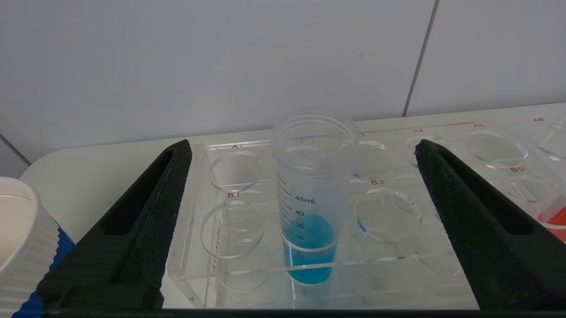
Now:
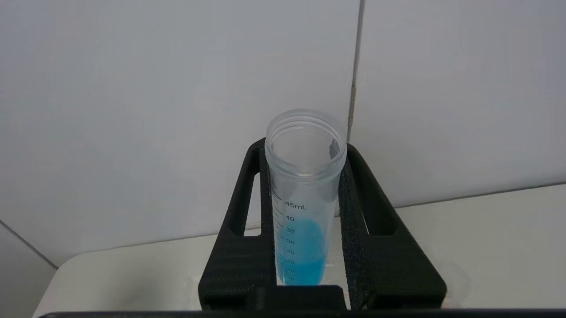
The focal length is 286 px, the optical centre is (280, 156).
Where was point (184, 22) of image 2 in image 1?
out of view
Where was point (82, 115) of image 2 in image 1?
out of view
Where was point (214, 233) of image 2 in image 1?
[228, 135]
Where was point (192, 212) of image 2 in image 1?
[200, 95]
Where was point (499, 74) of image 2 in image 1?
out of view
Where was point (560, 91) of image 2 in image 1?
out of view
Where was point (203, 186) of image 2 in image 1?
[218, 48]
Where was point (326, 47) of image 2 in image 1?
out of view
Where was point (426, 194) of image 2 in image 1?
[513, 97]
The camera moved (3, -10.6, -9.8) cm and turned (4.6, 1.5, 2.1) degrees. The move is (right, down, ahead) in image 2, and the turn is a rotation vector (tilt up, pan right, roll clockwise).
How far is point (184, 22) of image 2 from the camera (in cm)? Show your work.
Match in image 1: out of view, so can't triangulate
Estimated depth ≈ 22.2 cm
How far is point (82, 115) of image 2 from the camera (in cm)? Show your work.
Match in image 1: out of view, so can't triangulate
Estimated depth ≈ 26.5 cm
